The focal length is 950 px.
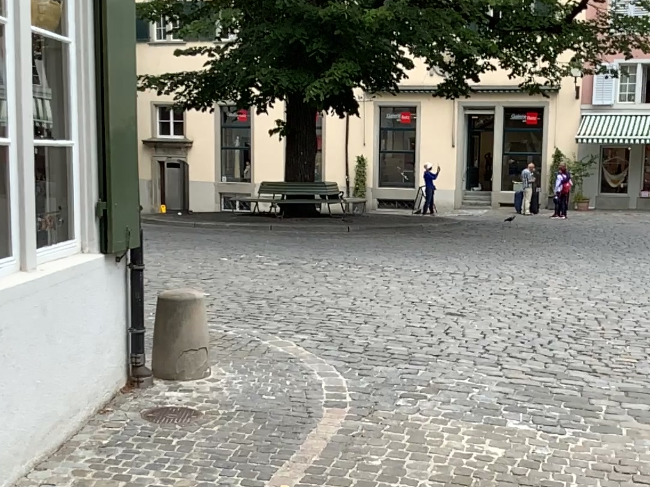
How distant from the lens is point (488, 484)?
161 inches

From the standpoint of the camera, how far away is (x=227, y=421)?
475 centimetres

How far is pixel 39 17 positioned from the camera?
4084mm

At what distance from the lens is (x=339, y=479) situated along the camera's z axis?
4.06 m

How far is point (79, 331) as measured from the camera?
4.44 metres

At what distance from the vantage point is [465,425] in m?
4.89

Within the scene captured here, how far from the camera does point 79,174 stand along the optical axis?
4.57 m

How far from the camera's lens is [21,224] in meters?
4.03
